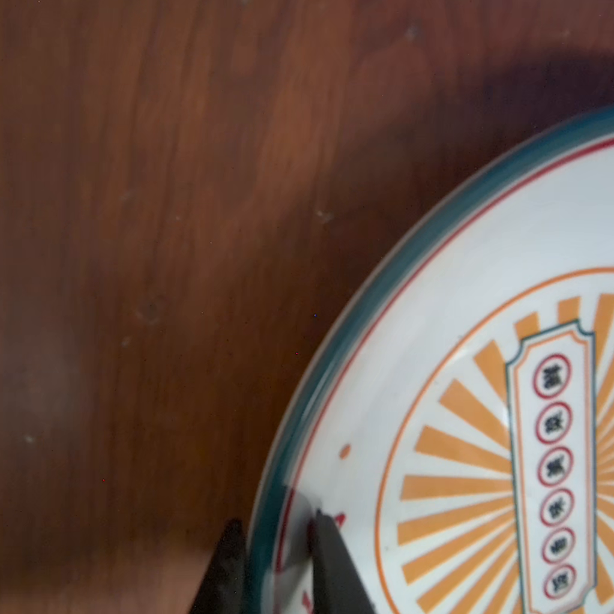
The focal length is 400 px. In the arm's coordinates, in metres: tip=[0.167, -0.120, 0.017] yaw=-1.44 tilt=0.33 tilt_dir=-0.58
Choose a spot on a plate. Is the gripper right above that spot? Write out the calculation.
Plate: at (585, 383)
Where the gripper would land: (278, 540)
Offset right in the image ≈ 0.086 m
Offset up in the image ≈ 0.027 m
Image right, in the arm's axes = (cos(yaw), sin(yaw)) = (cos(-1.44), sin(-1.44)) = (0.130, -0.991)
Image up, in the arm's axes = (-sin(yaw), cos(yaw)) = (0.991, 0.130)
Move = offset right × image right + offset up × image up = 0.086 × (0.130, -0.991) + 0.027 × (0.991, 0.130) = (0.038, -0.082) m
Target = tip + move = (0.167, -0.120) + (0.038, -0.082) = (0.205, -0.202) m
Length of the move = √(0.038² + (-0.082)²) = 0.090 m
Lined up (within 0.02 m)? 0.090 ≥ 0.02, so no
